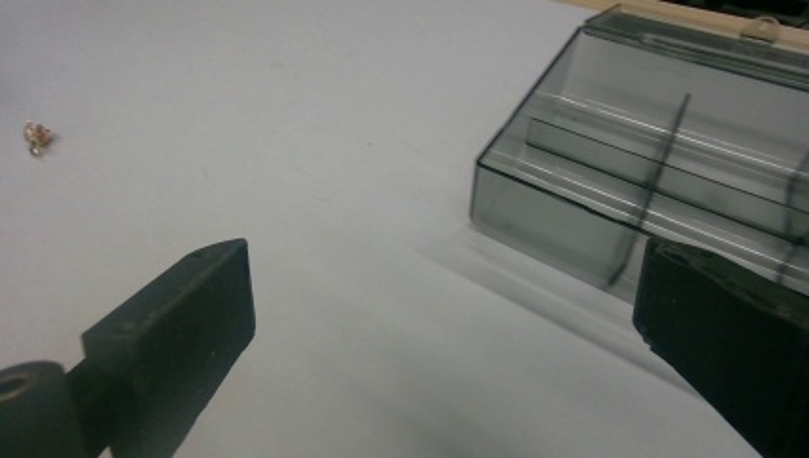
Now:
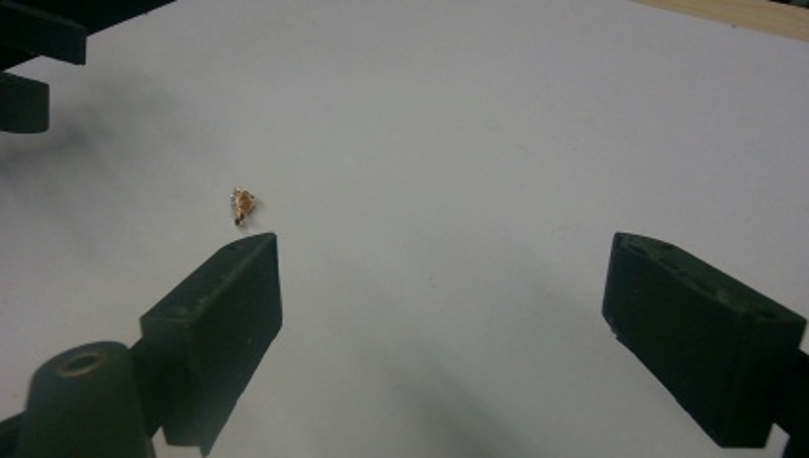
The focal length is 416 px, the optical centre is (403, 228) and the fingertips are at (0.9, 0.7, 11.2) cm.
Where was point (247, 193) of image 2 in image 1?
[42, 127]
